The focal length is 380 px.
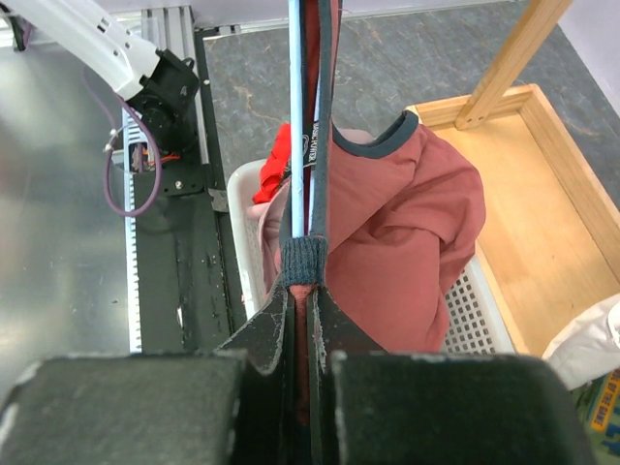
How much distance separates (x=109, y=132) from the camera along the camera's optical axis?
606mm

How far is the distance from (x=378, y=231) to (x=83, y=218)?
1.394ft

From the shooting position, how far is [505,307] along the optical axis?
1.540 ft

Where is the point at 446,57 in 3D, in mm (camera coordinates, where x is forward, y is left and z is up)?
(707, -259, 331)

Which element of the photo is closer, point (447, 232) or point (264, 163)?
point (447, 232)

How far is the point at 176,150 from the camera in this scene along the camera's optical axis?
0.57 meters

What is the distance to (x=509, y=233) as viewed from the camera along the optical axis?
1.853ft

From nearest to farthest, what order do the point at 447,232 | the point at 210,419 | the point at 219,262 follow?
the point at 210,419 < the point at 447,232 < the point at 219,262

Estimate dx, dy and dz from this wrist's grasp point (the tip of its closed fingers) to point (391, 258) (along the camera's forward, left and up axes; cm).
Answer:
(24.3, -8.8, -0.5)

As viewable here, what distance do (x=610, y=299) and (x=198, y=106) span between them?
646mm

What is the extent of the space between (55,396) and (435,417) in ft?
0.11

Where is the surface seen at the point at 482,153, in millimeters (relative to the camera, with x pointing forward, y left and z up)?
(619, -287, 131)

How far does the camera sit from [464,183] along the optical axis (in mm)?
418

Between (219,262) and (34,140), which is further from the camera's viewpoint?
(34,140)

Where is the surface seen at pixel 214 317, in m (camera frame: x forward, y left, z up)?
(0.503, 0.125, -0.112)

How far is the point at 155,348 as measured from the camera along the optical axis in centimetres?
48.2

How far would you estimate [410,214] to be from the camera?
41.0 cm

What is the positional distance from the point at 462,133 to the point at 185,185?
458mm

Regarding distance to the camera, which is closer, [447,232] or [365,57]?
[447,232]

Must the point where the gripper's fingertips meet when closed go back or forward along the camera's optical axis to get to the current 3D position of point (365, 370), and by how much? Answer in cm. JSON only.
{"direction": "back", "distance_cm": 11.5}

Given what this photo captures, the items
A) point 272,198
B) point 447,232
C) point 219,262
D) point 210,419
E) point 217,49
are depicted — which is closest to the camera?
point 210,419

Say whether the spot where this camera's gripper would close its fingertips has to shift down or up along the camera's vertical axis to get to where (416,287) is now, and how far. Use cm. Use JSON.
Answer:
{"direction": "down", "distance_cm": 3.5}

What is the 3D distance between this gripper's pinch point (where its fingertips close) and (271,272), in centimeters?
31.9

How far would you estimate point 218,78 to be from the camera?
66.2 centimetres

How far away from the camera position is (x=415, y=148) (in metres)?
0.42

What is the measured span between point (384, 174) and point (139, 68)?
312mm

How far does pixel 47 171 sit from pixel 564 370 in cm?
72.1
